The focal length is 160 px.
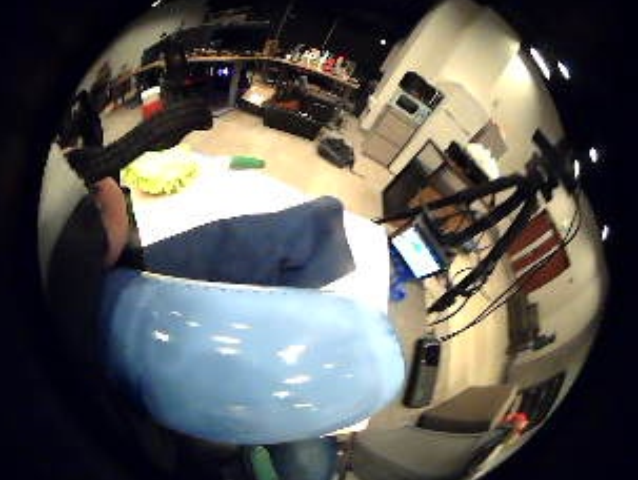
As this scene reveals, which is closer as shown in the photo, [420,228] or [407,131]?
[420,228]

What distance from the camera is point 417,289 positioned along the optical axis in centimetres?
33.1

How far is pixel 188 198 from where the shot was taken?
0.816ft

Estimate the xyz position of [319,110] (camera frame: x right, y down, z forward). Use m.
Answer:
(-0.011, -1.306, 1.306)

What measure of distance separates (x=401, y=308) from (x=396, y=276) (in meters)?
0.069

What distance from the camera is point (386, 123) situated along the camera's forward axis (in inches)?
54.88

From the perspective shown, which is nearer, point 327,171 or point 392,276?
point 392,276

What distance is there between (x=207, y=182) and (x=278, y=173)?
102.4 centimetres

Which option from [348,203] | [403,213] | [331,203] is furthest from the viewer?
[348,203]

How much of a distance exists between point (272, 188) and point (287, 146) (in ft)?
4.654

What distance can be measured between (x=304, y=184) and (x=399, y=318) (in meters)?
1.149

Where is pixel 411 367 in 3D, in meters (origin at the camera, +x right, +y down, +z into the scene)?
(0.181, 0.257, 0.230)

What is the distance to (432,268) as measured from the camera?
286mm

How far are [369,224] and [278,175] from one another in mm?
1050

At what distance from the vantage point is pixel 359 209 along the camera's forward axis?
1.229 metres

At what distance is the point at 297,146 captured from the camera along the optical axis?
58.97 inches

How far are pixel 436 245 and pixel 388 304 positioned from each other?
0.155 meters

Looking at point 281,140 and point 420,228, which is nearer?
point 420,228

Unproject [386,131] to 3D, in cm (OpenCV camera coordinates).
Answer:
(75.5, -122.8, 146.9)

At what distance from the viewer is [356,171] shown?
59.80 inches

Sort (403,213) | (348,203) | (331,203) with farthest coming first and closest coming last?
(348,203) > (403,213) > (331,203)

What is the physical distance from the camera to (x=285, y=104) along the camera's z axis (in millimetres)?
1278

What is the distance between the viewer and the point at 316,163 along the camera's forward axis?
55.58 inches
